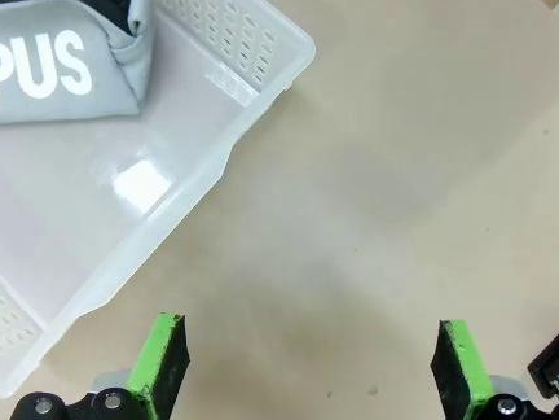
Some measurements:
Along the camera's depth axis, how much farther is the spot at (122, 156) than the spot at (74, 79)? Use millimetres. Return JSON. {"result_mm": 34}
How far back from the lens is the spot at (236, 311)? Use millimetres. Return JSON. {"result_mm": 245}
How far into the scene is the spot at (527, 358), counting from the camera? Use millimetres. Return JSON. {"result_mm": 242}
